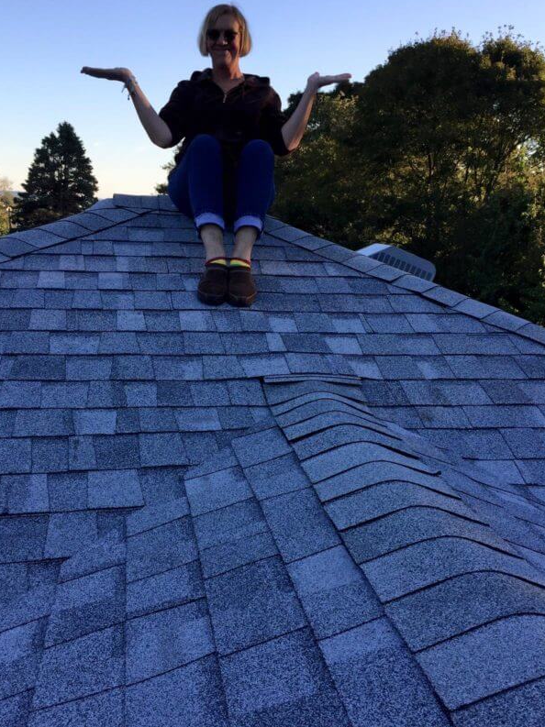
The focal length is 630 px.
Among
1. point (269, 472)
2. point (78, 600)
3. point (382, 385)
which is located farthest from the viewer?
point (382, 385)

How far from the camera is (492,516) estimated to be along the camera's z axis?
2423 millimetres

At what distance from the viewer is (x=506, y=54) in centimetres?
2019

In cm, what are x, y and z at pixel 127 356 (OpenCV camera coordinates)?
(-84, -4, 360)

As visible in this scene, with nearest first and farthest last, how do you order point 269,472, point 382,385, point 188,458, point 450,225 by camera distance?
point 269,472, point 188,458, point 382,385, point 450,225

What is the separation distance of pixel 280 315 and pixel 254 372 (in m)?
0.64

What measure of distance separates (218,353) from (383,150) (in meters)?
19.9

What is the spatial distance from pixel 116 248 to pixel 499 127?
19.3 meters

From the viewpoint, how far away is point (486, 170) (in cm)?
2095

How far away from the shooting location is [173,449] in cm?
316

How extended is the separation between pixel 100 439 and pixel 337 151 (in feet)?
72.0

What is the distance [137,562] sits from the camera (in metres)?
2.29

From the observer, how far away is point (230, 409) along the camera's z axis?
3.43 m

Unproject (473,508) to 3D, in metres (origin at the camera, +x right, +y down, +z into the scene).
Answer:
(0.76, 0.55, 2.37)

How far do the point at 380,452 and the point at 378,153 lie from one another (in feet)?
69.0

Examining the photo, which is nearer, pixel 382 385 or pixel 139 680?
pixel 139 680

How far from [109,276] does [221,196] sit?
967 mm

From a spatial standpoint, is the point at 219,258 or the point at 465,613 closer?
the point at 465,613

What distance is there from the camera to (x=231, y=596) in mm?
1846

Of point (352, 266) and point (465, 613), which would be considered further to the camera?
point (352, 266)

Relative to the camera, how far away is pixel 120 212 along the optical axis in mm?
4735

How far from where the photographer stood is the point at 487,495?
2.82 m

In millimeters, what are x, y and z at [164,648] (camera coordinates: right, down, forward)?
(-300, 794, 1719)
